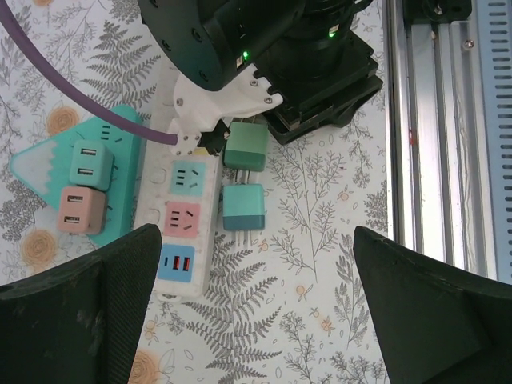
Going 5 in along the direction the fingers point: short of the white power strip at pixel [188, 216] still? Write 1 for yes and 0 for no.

0

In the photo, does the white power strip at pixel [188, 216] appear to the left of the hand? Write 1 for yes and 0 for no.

1

